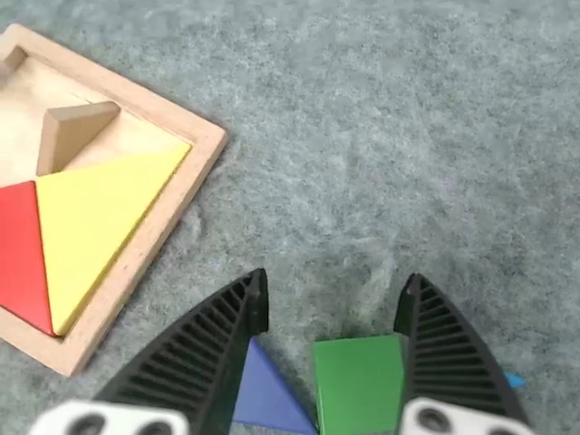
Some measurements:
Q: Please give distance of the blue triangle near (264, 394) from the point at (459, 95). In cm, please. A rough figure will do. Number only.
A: 17
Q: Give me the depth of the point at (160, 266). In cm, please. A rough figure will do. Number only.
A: 19
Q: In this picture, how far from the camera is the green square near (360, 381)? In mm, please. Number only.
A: 171
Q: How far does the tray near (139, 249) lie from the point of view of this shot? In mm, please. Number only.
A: 187
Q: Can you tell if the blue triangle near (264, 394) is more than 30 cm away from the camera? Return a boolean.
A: False
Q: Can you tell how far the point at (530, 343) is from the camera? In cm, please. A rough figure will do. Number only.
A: 18
